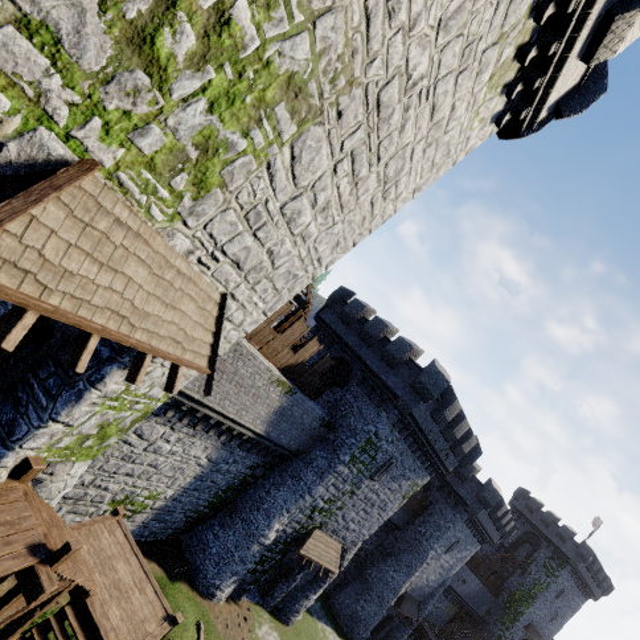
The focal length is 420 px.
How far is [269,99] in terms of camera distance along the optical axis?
519 cm

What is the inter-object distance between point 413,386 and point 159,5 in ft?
73.8

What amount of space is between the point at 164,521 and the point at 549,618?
58302mm

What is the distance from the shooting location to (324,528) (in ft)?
88.6

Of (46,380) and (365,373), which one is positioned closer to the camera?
(46,380)

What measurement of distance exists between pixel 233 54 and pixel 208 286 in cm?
410

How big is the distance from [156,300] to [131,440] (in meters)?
11.3

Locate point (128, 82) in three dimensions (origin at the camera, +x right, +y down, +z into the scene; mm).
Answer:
(-1832, -2287, 3914)

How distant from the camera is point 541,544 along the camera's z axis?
57925 mm

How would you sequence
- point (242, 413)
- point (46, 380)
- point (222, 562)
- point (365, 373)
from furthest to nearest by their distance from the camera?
1. point (365, 373)
2. point (222, 562)
3. point (242, 413)
4. point (46, 380)

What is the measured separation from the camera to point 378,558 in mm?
39329

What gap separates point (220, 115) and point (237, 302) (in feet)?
15.1

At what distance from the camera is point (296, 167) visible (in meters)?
6.67

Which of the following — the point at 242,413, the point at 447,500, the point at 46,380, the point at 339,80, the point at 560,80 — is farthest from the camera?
the point at 447,500

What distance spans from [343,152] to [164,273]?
3.64 meters

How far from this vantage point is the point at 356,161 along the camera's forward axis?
773 centimetres

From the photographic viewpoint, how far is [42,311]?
4.37 metres

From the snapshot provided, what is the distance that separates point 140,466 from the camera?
17063 mm

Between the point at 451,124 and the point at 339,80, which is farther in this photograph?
the point at 451,124

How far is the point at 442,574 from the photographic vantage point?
42750 millimetres

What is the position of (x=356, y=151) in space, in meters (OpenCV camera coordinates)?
(0.66, -3.09, 7.45)

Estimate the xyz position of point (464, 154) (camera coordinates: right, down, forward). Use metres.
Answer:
(3.92, -4.52, 11.04)
